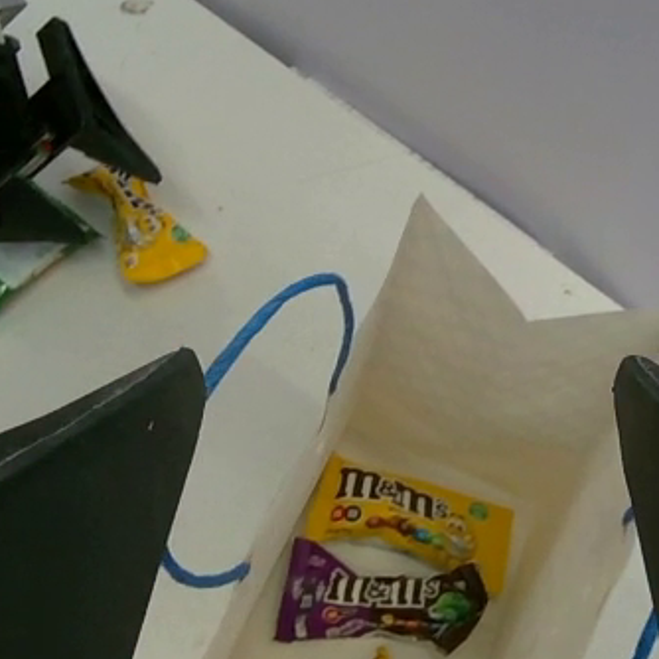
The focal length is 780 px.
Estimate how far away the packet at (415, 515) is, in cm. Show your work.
True size ≈ 4.8 cm
Endpoints: (404, 552), (426, 482)
Size in pixels = sqrt((426 - 404)^2 + (552 - 482)^2) = 73 px
Depth = focal length * true size / size in pixels = 780 * 4.8 / 73 = 51.3 cm
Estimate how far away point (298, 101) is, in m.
0.737
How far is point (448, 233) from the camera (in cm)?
32.5
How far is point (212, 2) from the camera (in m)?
0.788
